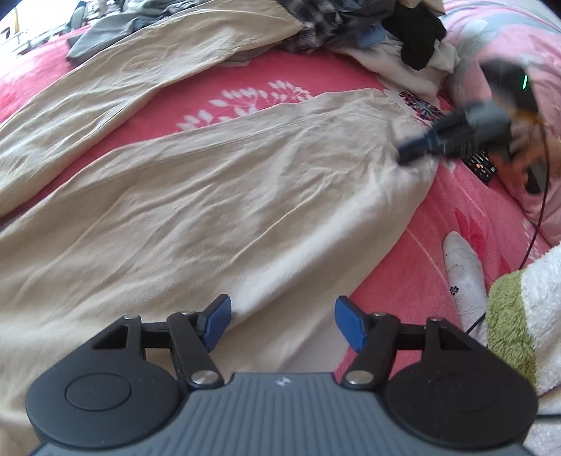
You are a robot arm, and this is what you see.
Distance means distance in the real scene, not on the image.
From point [199, 39] to point [200, 20] it is 5 cm.
From point [231, 333] to point [280, 132] it is 19 cm.
From point [309, 339] to point [448, 89] it is 65 cm.
The depth of point [199, 39] is 31 cm.
The depth at point [448, 89] is 47 cm.
